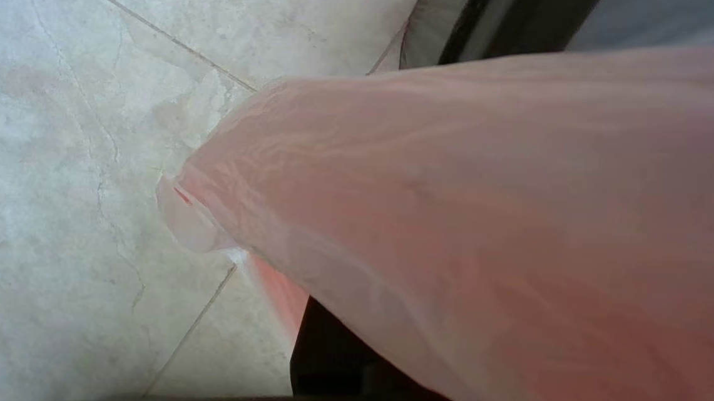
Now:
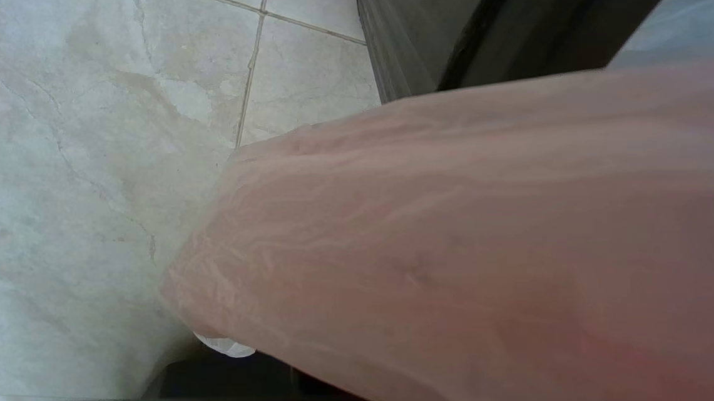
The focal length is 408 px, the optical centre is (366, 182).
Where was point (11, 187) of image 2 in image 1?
[35, 207]
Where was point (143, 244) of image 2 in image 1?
[131, 292]
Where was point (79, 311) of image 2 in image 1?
[33, 337]
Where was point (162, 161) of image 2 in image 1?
[185, 226]
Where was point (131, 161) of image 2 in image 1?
[158, 217]
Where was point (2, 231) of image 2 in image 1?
[3, 242]
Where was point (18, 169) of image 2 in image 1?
[51, 194]
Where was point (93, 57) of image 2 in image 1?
[168, 128]
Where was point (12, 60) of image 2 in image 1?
[97, 109]
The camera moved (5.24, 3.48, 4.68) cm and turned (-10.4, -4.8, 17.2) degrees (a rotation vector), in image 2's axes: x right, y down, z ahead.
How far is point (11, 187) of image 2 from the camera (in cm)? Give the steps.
In image 1: (35, 207)
Lens distortion: small
With the camera's turn undone = (35, 207) rotated by (10.4, 4.8, -17.2) degrees = (102, 220)
Disparity in x = 102 - 11 = 91 px
Pixels from centre = 102 - 366 = -264 px
Depth = (focal length * move right - pixels from centre * move ahead) / disparity = (408 * 5.24 - (-264) * 4.68) / 91 = (2137.92 - (-1235.52)) / 91 = 3373.44 / 91 = 37.1 cm
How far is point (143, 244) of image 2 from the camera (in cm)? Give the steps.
In image 1: (131, 292)
Lens distortion: small
With the camera's turn undone = (131, 292) rotated by (10.4, 4.8, -17.2) degrees = (211, 268)
Disparity in x = 211 - 143 = 68 px
Pixels from centre = 211 - 366 = -155 px
Depth = (focal length * move right - pixels from centre * move ahead) / disparity = (408 * 5.24 - (-155) * 4.68) / 68 = (2137.92 - (-725.4)) / 68 = 2863.32 / 68 = 42.1 cm
